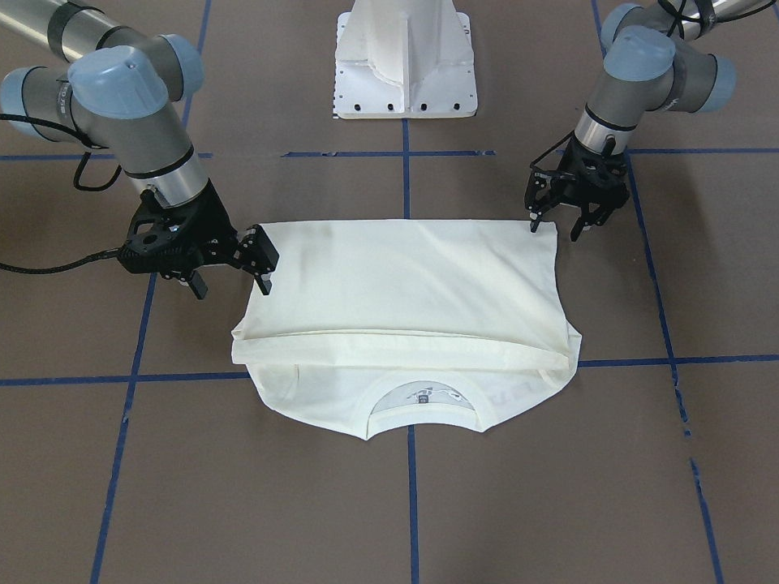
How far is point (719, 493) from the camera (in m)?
0.778
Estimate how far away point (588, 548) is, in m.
0.744
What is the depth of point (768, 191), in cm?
100.1
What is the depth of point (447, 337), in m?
0.830
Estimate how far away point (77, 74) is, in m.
0.512
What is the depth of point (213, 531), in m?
0.730
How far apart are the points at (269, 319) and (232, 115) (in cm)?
42.6
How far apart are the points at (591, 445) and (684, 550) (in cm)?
17.3
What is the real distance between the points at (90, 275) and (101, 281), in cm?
2.1
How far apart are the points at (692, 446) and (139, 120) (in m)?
0.803
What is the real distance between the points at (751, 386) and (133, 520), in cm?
89.2
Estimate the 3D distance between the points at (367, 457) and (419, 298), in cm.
25.1
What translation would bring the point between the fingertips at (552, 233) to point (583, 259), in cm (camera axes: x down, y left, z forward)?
4.3, -5.2, 0.1
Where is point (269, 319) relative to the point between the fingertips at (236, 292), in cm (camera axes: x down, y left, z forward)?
3.9, -2.4, 6.8
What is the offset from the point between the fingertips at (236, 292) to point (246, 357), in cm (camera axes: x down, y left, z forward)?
9.1, -0.4, 2.6
